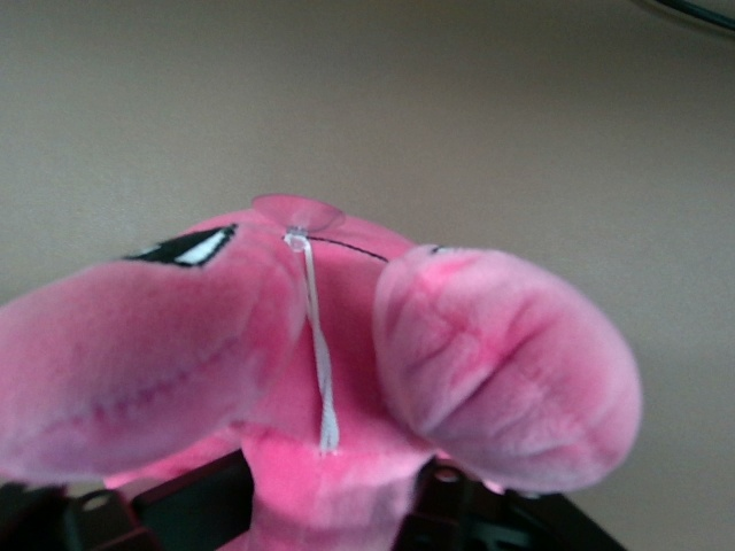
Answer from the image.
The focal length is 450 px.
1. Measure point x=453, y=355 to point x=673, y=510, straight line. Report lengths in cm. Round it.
Approximately 21 cm.
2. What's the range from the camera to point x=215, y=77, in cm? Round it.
Approximately 25 cm.
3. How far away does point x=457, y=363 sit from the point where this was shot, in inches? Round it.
Approximately 6 in.
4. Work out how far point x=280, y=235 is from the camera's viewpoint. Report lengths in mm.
Approximately 182 mm.
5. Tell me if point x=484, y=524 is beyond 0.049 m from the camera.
Yep.
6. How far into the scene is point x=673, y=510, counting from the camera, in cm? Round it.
Approximately 25 cm.
